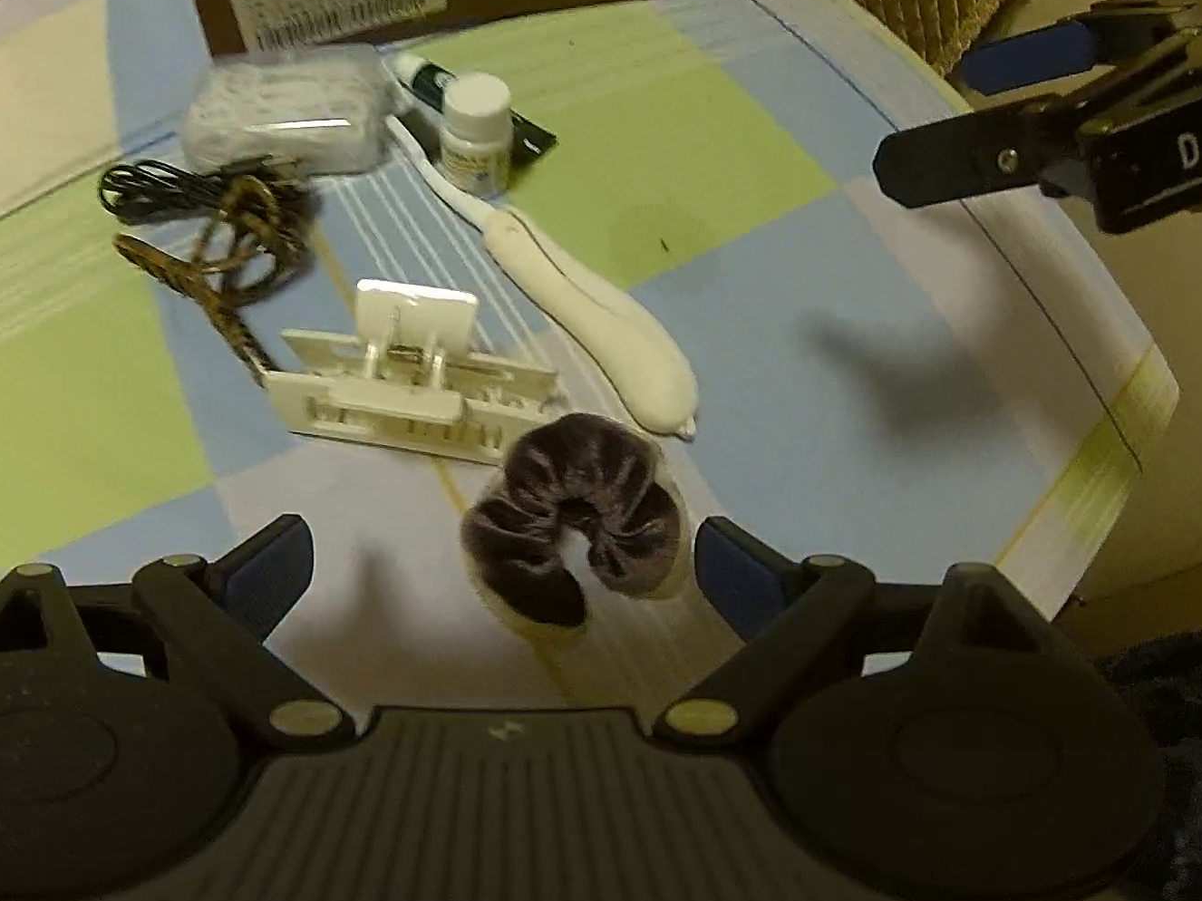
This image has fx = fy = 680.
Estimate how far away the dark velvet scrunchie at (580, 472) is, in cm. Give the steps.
Physical span ≈ 5.3 cm
Opposite edges: (474, 565), (657, 482)
Apparent span = √((657 - 474)² + (565 - 482)²) = 201 px
Depth = focal length × physical span / apparent span = 680 × 5.3 / 201 = 17.9 cm
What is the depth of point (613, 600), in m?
0.201
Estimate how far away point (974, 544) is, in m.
0.213
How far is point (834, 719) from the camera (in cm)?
5.4
